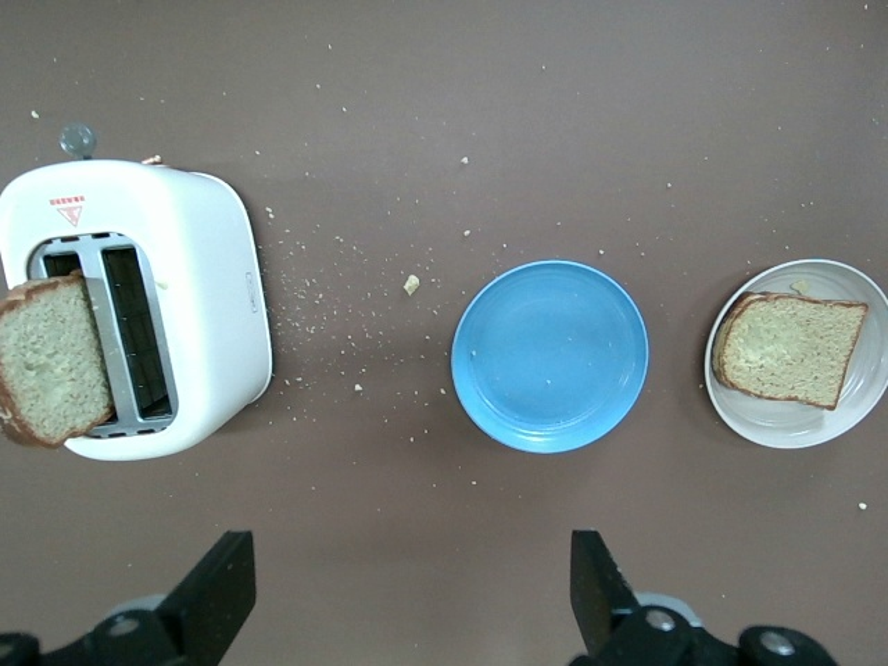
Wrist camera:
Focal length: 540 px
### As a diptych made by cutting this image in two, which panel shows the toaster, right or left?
left

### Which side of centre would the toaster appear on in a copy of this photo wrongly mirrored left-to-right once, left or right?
right

